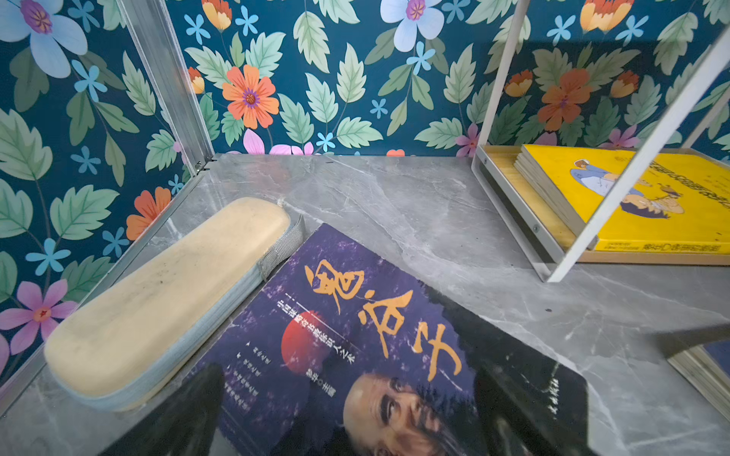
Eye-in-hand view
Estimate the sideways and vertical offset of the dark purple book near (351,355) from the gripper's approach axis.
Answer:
0.1 inches right, then 2.2 inches down
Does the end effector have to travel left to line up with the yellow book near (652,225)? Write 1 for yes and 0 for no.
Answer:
0
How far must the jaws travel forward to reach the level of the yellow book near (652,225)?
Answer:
5.1 inches
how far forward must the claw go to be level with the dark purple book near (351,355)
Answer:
2.1 inches
